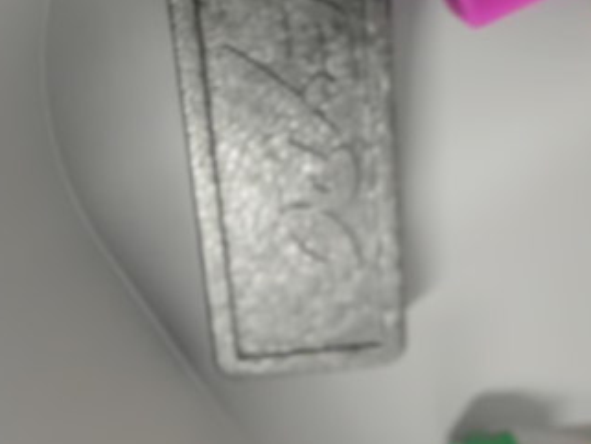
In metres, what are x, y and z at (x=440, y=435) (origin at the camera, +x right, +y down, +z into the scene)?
(0.044, 0.064, 0.276)

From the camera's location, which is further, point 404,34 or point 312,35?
point 404,34

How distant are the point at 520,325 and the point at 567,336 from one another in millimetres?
15

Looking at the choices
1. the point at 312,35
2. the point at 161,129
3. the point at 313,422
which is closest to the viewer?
the point at 312,35

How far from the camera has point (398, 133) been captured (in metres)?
0.252

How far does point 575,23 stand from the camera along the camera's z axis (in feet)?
0.792

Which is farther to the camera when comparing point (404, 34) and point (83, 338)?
point (404, 34)

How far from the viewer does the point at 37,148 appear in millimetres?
236

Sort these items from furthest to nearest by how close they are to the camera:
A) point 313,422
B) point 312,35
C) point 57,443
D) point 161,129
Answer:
1. point 313,422
2. point 161,129
3. point 312,35
4. point 57,443

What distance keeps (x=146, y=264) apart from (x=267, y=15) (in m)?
0.075

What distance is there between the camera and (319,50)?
22.2 centimetres

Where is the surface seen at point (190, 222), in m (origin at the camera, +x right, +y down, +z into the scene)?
(-0.027, 0.000, 0.249)

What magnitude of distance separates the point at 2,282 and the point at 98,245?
4.4 centimetres

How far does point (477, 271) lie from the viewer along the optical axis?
0.262 metres

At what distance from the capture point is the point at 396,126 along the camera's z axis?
0.251 metres

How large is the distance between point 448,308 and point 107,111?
0.108 meters

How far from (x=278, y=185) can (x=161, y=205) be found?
35 mm

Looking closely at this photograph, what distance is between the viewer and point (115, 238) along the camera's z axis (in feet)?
0.822

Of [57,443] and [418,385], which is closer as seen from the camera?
[57,443]

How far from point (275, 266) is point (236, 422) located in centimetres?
5.4

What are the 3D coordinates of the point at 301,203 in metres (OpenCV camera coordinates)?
(0.001, -0.005, 0.234)

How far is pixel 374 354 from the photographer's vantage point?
243mm

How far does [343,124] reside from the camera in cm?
22.8
